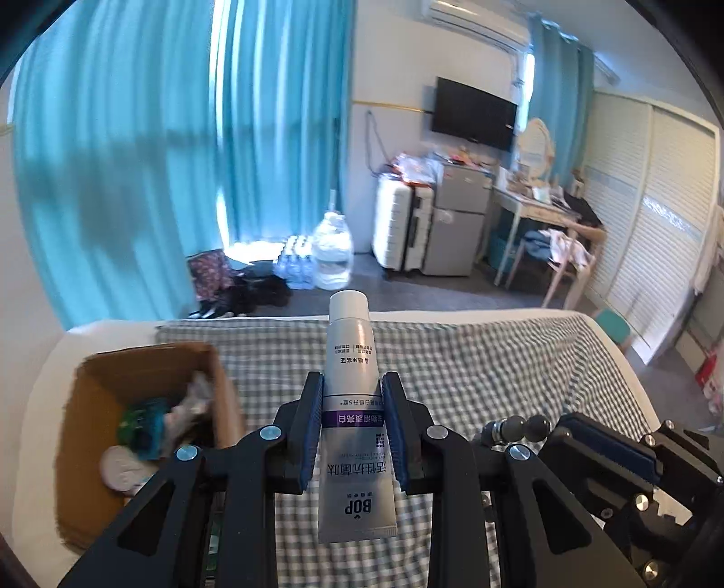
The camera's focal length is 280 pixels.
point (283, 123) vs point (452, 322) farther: Point (283, 123)
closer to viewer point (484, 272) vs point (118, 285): Point (118, 285)
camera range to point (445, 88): 1.34 meters
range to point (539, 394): 0.42 meters
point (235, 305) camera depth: 1.38 meters
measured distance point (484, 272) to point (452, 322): 1.73 meters
